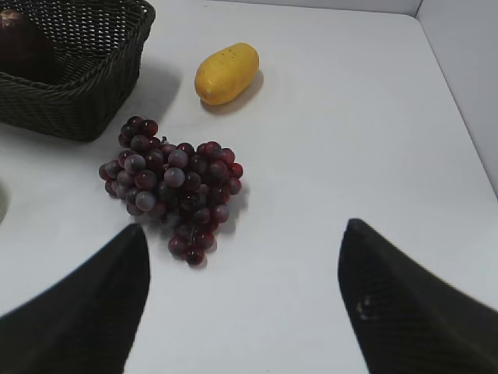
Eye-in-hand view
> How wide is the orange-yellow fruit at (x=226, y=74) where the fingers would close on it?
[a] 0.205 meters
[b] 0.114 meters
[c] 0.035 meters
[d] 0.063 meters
[d] 0.063 meters
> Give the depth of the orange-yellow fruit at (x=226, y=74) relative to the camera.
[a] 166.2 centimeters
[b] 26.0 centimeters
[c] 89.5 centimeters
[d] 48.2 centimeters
[d] 48.2 centimeters
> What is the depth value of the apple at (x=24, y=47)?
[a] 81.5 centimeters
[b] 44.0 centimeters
[b] 44.0 centimeters
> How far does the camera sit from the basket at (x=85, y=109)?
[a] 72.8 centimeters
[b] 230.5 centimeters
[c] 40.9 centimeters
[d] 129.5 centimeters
[c] 40.9 centimeters
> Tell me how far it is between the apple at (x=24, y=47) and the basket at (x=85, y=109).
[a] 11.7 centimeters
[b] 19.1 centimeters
[a] 11.7 centimeters
